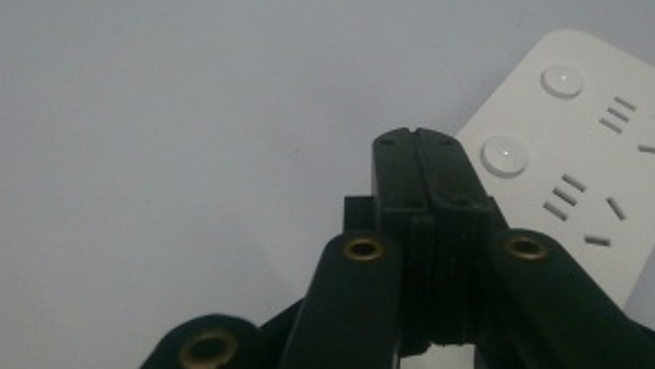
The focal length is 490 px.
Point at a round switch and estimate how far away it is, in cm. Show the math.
Position in the image: (504, 150)
Edge pixels: (481, 157), (526, 157)
Apparent size = 526 - 481 = 45 px
True size: about 1.5 cm
Distance from the camera = focal length * true size / apparent size = 490 * 1.5 / 45 = 16.3 cm
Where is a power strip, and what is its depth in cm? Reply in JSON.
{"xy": [582, 139], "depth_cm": 16.5}
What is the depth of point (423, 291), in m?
0.077
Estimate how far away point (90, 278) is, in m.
0.162
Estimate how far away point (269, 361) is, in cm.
6.0
